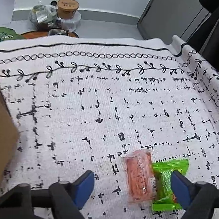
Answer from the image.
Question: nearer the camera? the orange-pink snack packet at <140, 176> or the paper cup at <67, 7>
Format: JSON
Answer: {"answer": "orange-pink snack packet"}

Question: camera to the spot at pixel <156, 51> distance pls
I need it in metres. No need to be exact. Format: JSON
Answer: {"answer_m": 0.33}

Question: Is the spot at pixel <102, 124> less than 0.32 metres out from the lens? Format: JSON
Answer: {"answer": true}

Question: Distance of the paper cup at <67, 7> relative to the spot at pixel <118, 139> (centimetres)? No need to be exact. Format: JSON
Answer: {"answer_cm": 97}

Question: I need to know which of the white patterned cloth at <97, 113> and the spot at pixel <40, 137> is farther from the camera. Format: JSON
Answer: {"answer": "white patterned cloth at <97, 113>"}

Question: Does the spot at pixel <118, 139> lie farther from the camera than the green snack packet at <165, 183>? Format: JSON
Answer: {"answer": true}

